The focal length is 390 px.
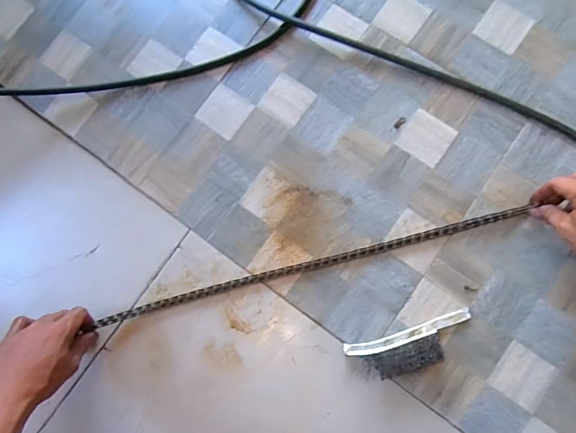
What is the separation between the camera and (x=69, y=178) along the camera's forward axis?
0.573 metres

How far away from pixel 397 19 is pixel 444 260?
35.8 centimetres

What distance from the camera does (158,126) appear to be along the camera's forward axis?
0.583 meters

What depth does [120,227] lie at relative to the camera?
563 millimetres

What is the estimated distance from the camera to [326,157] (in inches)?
21.90

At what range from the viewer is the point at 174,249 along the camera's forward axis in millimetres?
552

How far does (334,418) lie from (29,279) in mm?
467

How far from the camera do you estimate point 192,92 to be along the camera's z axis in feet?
1.925

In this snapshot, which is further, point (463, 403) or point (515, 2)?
point (515, 2)

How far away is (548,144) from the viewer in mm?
539

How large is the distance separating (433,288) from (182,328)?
341mm

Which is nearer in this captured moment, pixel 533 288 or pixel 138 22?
pixel 533 288

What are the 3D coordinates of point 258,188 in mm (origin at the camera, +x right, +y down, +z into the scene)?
(-42, -40, 557)

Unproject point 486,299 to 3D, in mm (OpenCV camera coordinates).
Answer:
(260, 108, 514)

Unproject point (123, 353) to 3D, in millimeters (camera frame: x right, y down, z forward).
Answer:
(-222, 186, 532)

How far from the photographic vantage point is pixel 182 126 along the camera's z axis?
0.579 metres

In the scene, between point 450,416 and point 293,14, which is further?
point 293,14

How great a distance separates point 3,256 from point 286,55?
0.508 meters

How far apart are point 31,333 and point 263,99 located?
0.419m

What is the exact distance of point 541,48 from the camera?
55.6 centimetres

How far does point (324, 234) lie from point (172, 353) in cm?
26.1
